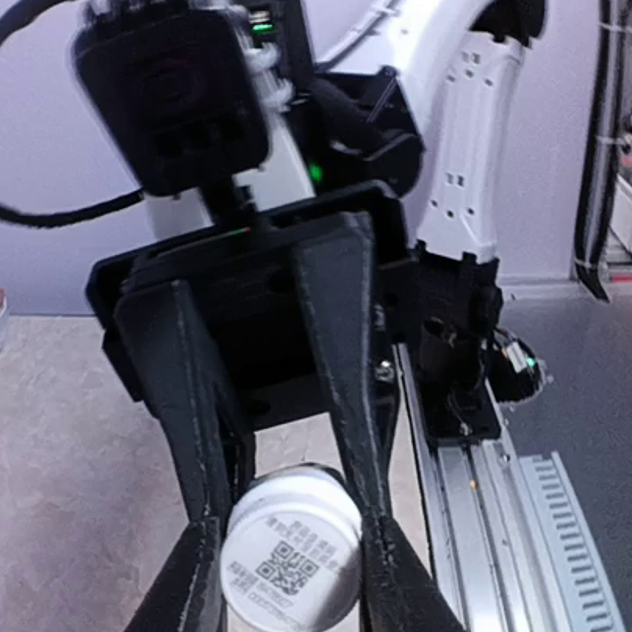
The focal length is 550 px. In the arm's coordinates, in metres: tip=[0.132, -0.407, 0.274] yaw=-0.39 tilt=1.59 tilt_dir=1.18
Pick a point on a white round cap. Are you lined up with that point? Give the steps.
White round cap: pixel (290, 571)
Spot straight below the gripper: (290, 541)
Gap right in the image: about 0.000 m
Gap up in the image: about -0.011 m
Image right, in the arm's axes = (cos(yaw), sin(yaw)) = (cos(-0.39), sin(-0.39)) = (0.925, -0.380)
Image up, in the arm's axes = (-sin(yaw), cos(yaw)) = (0.380, 0.925)
Move = gap right * image right + gap up * image up = 0.000 * (0.925, -0.380) + (-0.011) * (0.380, 0.925) = (-0.004, -0.010) m
Goal = tip + move = (0.132, -0.407) + (-0.004, -0.010) = (0.128, -0.417) m
Distance to move = sqrt((-0.004)^2 + (-0.010)^2) = 0.011 m
Lined up (within 0.02 m)? 0.011 < 0.02, so yes
